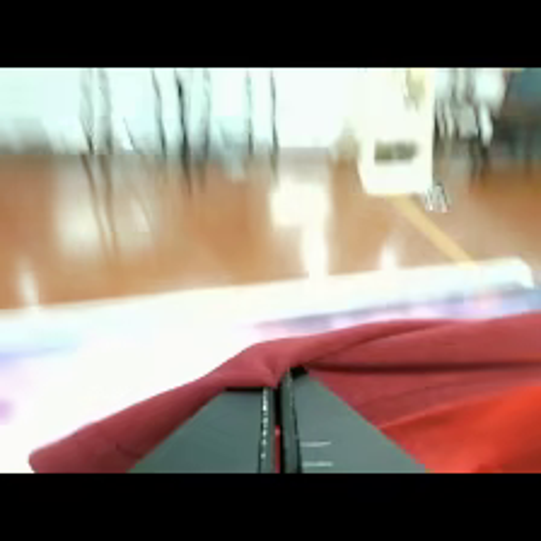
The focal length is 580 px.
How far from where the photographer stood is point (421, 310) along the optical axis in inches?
49.56

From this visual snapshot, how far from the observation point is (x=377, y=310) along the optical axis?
4.098ft

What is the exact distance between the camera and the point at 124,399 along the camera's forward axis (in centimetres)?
97.6

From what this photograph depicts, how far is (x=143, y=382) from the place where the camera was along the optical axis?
3.323 ft

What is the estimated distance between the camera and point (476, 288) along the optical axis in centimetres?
134.5

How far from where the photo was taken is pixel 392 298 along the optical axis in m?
1.29

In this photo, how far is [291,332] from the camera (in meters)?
1.17

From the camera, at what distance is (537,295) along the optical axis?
1333 millimetres
